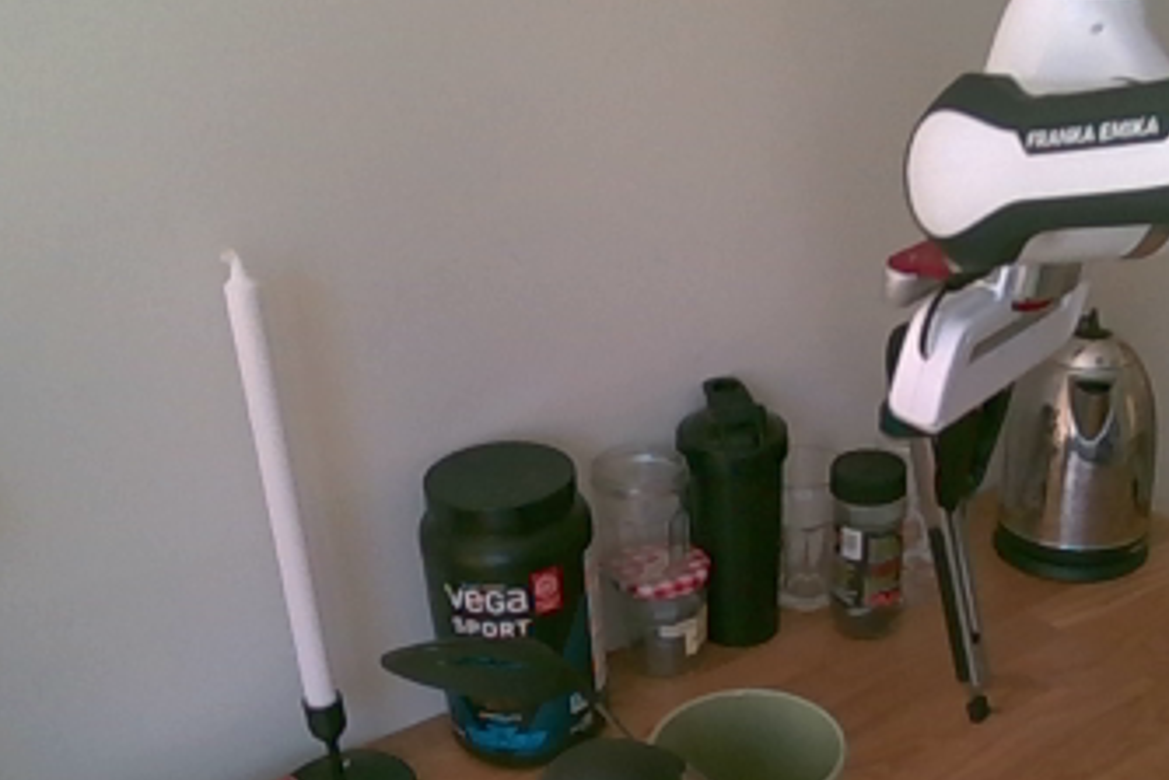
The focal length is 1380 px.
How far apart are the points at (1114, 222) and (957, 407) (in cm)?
25.0
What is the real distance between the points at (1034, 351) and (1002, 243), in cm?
24.7
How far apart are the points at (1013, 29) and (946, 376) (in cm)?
19.9
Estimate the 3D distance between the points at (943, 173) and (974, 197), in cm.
2.4
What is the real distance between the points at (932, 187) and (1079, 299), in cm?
27.6
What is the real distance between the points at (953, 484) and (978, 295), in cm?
15.5
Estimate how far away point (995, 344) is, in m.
0.88
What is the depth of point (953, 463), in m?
0.95
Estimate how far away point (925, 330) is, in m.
0.82
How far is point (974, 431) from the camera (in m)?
0.93
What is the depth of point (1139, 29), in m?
0.77
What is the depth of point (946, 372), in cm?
83.6
